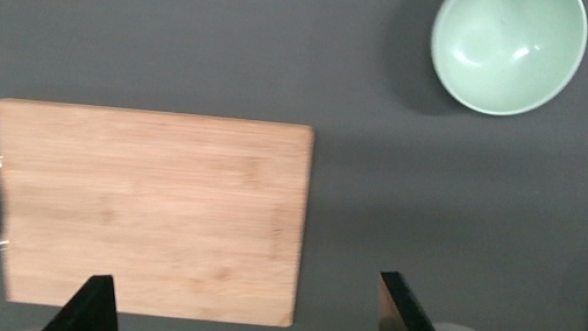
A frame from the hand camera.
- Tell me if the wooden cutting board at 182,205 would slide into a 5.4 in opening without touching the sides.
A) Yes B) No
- B
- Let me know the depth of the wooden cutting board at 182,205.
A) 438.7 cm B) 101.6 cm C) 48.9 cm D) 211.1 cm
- C
